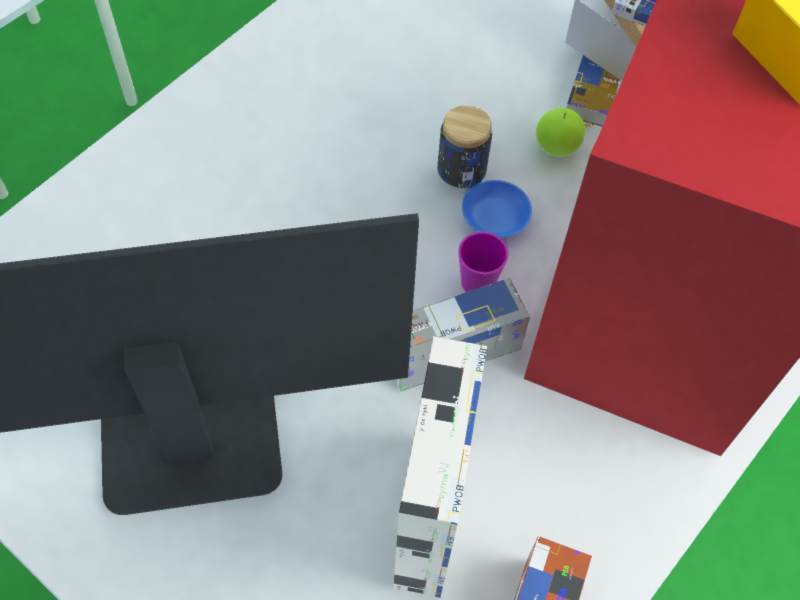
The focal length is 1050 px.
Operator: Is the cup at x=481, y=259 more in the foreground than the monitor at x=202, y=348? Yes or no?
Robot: no
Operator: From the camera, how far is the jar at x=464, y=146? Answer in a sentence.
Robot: It's 1.45 meters away.
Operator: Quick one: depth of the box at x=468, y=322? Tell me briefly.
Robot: About 1.32 meters from the camera.
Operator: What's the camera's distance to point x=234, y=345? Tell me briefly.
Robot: Around 1.12 meters.
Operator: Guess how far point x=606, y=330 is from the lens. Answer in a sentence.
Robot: I'd say 1.20 meters.
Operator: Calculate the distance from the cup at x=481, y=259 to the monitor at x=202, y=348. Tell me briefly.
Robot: Approximately 0.48 meters.
